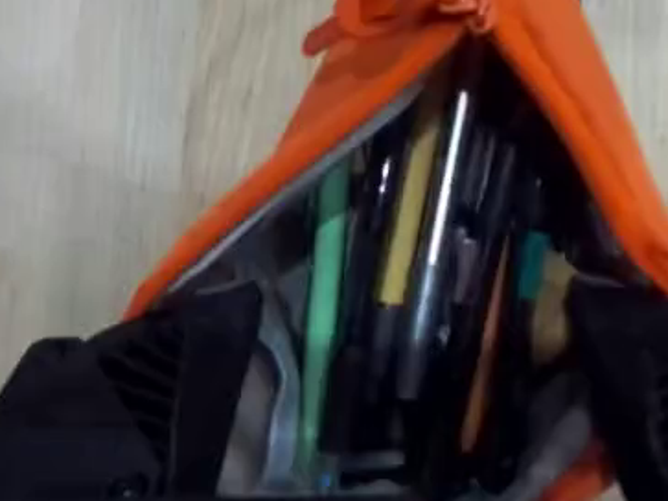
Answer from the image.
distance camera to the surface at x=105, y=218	270mm
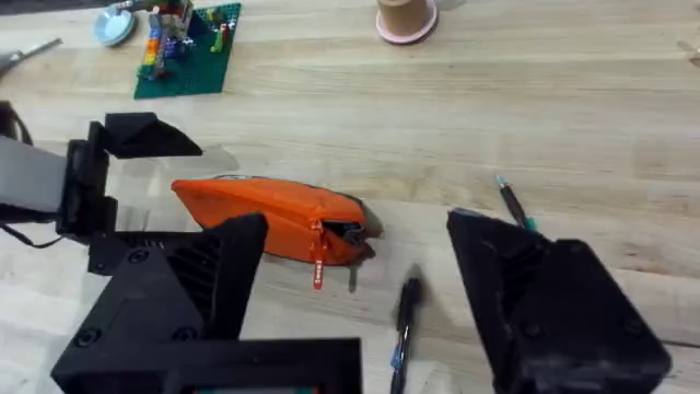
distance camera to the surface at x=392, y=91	503mm
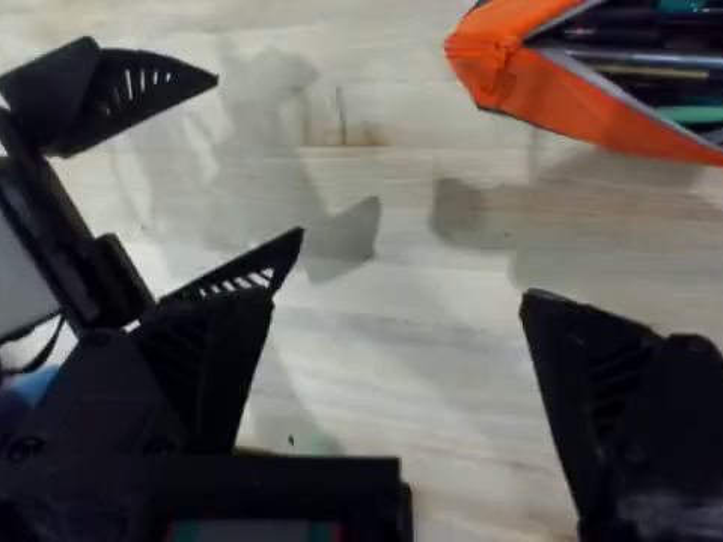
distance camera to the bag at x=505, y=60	279mm
